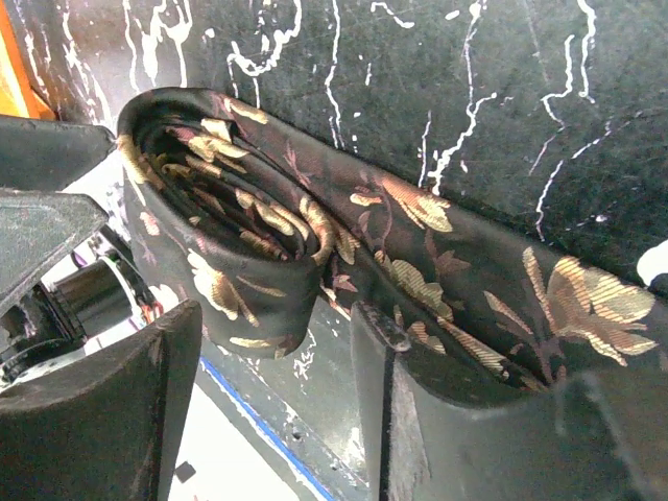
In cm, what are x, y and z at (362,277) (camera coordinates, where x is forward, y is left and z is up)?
(15.8, -1.0, -0.9)

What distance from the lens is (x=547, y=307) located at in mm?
115

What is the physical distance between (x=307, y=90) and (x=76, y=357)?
1.057 ft

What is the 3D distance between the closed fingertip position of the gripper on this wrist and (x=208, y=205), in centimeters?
5.4

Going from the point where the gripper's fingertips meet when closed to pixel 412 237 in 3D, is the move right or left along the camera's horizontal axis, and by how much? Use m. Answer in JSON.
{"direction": "right", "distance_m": 0.043}

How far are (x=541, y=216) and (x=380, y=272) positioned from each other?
5.5cm

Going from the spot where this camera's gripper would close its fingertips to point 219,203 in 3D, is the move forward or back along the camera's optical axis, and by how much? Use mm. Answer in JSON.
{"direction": "forward", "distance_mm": 28}

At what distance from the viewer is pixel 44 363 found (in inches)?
12.96

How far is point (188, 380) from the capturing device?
0.425 feet

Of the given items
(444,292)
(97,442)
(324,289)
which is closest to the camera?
(97,442)

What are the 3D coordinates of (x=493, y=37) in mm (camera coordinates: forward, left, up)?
(101, -34, 46)

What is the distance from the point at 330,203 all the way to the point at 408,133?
0.134 ft

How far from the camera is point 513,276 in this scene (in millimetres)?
119

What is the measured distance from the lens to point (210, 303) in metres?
0.154

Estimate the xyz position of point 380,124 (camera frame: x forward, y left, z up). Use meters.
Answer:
(0.132, -0.013, 0.036)

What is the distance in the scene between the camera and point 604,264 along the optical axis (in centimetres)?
10.7

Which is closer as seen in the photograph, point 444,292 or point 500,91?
point 500,91

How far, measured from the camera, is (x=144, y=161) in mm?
151

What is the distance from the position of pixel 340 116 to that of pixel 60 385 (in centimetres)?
10.6

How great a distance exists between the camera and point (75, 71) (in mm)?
283

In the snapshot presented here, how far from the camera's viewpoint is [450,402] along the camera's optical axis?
63 mm

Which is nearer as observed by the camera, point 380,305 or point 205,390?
point 380,305

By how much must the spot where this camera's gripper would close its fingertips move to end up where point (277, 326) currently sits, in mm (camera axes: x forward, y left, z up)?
(4, -1, -6)

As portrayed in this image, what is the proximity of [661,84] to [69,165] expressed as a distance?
0.812 feet

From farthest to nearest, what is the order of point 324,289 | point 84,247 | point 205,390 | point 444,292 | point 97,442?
point 84,247 > point 205,390 > point 324,289 > point 444,292 > point 97,442

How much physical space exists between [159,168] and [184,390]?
3.20 inches

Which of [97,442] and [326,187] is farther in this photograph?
[326,187]
